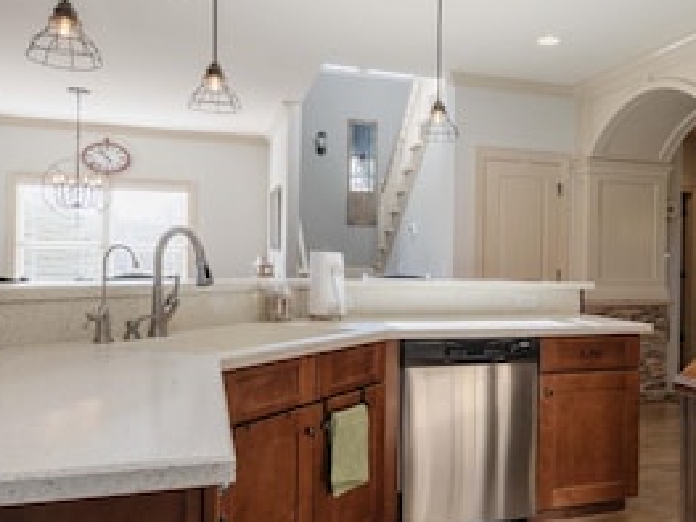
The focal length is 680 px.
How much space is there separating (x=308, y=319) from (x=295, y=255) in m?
4.07

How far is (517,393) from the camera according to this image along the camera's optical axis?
297 centimetres

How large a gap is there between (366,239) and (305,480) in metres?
7.70

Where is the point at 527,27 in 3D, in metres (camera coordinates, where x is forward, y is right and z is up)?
(4.42, 1.22, 1.55)

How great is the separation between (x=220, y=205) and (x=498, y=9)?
18.1 feet

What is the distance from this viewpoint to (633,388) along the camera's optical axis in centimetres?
310

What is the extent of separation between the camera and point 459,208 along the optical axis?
563 centimetres

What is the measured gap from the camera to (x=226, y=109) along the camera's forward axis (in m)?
7.55

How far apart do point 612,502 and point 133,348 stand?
7.45ft

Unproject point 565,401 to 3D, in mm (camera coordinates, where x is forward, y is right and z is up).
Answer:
(3029, 1021, -653)

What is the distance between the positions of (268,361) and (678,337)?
499cm

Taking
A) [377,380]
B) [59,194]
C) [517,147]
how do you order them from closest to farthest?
[377,380], [517,147], [59,194]

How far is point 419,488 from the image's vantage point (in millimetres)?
2874

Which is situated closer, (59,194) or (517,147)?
(517,147)

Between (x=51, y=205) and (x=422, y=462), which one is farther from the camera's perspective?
(x=51, y=205)

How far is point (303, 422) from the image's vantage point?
242cm

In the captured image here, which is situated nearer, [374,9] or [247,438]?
[247,438]

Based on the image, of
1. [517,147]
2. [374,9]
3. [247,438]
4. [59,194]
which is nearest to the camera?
[247,438]

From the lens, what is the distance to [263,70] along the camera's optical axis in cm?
594

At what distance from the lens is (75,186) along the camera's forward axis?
28.6ft

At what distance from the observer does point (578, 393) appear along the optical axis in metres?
3.04

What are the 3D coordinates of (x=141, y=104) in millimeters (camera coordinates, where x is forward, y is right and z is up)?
(7589, -2031, 1608)

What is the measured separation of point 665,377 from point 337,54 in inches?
149
